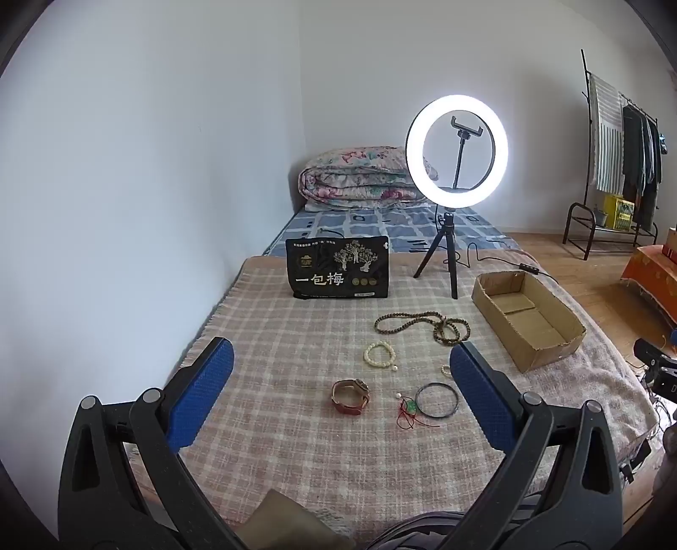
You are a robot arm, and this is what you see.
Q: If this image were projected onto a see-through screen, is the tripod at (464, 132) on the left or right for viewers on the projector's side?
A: right
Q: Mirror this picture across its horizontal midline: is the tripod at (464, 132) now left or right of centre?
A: right
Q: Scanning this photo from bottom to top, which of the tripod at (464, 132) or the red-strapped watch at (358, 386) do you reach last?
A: the tripod
